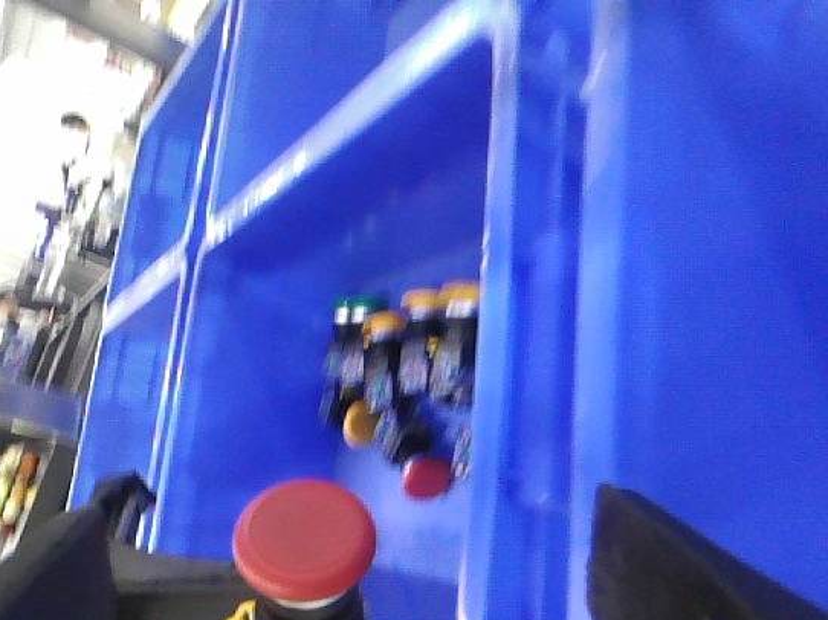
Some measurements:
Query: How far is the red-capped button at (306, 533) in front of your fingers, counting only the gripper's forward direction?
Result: 7 cm.
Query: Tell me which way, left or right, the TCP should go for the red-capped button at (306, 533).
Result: Left.
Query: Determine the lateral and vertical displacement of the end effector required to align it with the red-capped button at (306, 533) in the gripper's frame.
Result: Left by 1 cm, down by 5 cm.
